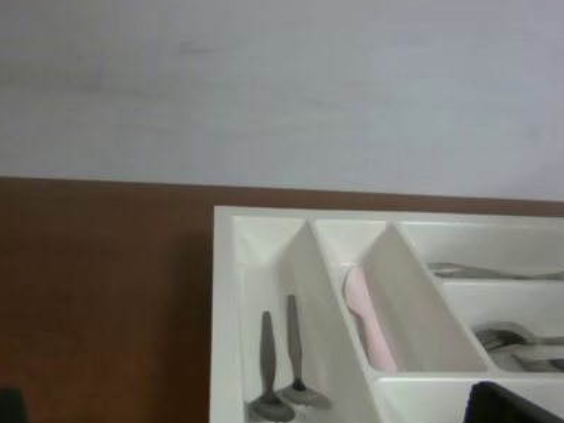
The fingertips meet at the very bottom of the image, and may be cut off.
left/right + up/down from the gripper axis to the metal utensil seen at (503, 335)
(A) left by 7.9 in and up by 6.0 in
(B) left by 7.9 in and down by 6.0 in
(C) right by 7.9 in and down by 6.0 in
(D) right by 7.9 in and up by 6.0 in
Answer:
C
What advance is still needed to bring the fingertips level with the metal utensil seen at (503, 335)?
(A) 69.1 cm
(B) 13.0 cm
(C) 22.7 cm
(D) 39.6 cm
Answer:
C
